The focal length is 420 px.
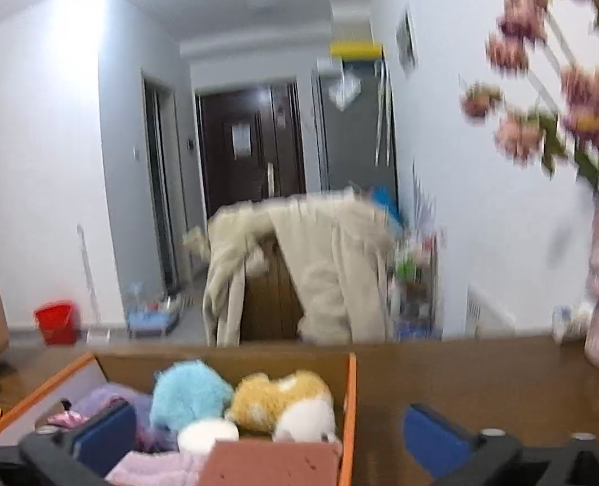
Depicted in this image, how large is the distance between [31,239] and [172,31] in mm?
2550

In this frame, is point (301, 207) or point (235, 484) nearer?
point (235, 484)

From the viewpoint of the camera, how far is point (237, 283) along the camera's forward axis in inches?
44.73

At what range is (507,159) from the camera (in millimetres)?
1056

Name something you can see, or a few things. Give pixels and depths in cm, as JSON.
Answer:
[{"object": "reddish-brown sponge block", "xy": [270, 472], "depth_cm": 26.1}, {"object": "orange-rimmed cardboard box", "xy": [351, 407], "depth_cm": 32.2}, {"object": "fluffy blue plush", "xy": [189, 394], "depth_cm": 40.0}, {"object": "lilac knitted cloth", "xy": [157, 470], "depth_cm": 28.6}, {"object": "yellow-and-white plush", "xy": [287, 398], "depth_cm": 38.4}, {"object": "brown worktop", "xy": [496, 380], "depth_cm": 47.9}]

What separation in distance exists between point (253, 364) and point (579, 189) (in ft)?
2.310

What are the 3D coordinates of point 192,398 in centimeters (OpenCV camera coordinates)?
(-10.9, 15.7, 39.8)

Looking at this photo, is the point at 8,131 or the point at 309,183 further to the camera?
the point at 309,183

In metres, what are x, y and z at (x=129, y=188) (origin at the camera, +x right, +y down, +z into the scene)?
(-1.294, -0.450, 3.043)

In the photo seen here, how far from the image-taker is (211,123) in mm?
4702

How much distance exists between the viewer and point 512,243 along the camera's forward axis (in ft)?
3.503

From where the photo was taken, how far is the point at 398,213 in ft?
9.492

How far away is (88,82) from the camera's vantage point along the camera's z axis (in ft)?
8.232

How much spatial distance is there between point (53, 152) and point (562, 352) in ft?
10.129

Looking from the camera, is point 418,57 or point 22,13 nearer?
point 418,57

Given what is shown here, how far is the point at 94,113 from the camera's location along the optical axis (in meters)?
2.546

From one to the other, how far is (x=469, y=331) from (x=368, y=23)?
2.976 metres

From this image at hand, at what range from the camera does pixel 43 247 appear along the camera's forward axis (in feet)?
8.899
